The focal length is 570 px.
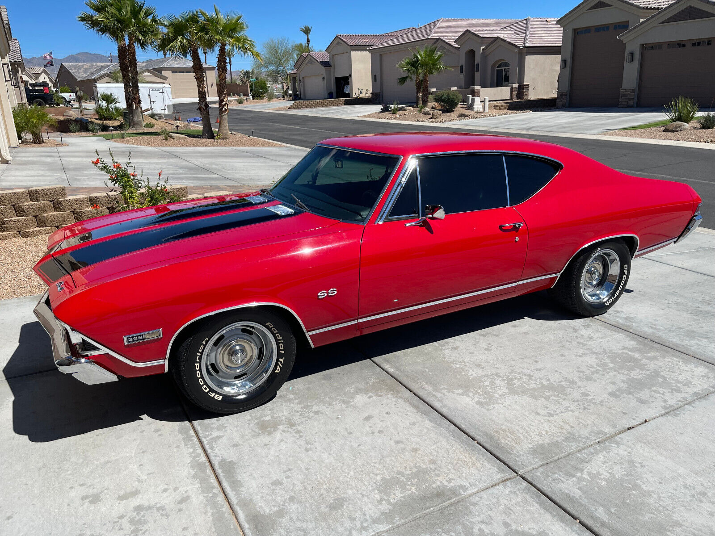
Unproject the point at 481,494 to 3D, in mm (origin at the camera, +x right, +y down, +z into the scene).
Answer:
(635, 1164, 2916)

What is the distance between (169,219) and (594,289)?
146 inches

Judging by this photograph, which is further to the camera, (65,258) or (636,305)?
(636,305)

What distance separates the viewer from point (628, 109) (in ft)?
98.8

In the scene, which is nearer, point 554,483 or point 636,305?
point 554,483

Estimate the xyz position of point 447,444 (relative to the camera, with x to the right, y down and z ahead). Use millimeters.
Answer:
(526, 1032, 3312)

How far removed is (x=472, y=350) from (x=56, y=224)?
6034mm

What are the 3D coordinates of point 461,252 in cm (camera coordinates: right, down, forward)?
(76, -12, 412)

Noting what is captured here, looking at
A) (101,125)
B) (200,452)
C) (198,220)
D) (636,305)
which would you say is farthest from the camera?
(101,125)

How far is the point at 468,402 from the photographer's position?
3748mm

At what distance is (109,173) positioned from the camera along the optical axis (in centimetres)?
752

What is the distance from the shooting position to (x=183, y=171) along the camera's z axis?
14.2 meters

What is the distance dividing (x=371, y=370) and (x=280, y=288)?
112cm

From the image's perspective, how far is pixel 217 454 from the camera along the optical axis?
325 cm

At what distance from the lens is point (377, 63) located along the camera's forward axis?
49750 millimetres

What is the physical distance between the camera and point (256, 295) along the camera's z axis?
11.2 feet

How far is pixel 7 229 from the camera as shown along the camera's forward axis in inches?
292

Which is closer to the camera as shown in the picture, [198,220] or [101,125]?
[198,220]

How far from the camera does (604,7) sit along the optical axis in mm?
31516

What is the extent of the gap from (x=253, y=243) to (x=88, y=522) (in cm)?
173

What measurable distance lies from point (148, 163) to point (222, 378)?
1355 centimetres

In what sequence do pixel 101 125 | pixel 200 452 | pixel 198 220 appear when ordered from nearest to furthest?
pixel 200 452 → pixel 198 220 → pixel 101 125

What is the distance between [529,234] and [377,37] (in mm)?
54826
